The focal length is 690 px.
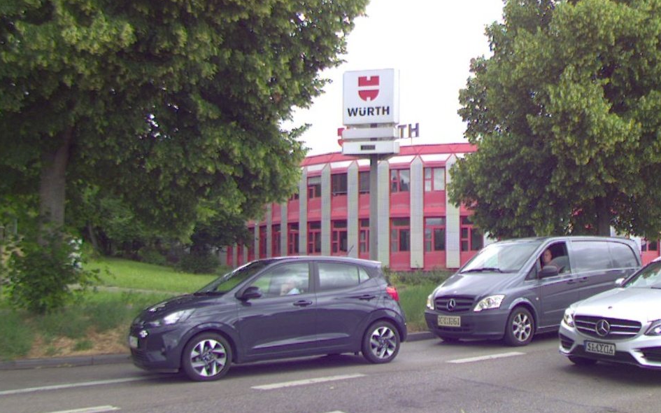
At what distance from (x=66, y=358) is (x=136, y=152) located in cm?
359

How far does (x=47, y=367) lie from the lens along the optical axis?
999 cm

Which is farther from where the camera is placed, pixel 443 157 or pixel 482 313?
pixel 443 157

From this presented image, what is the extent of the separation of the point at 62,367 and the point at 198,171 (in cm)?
386

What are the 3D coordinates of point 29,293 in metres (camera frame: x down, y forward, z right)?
(1.43, 12.30, -5.05)

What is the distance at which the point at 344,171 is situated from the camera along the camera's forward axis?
141 feet

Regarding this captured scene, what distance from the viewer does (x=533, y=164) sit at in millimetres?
18540

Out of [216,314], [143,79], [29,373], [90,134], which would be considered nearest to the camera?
[216,314]

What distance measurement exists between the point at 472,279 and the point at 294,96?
4.73m

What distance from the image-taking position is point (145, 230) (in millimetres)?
15181

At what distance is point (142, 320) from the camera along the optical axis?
8.69 m

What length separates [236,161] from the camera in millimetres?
12096

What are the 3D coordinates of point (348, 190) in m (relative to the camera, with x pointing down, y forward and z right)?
(-0.90, 42.53, 1.22)

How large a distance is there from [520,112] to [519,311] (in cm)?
929

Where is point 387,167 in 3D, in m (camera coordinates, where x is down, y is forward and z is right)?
(-2.21, 41.13, 3.49)

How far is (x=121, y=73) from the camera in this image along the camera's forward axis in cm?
993

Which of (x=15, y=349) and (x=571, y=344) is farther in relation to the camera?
(x=15, y=349)

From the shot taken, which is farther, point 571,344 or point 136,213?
point 136,213

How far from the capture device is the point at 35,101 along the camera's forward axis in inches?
510

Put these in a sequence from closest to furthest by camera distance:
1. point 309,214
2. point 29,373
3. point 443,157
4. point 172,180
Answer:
point 29,373 < point 172,180 < point 443,157 < point 309,214

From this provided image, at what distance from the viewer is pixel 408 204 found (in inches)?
1592

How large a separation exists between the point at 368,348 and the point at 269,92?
4.78 meters

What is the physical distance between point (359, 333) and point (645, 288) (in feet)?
12.4
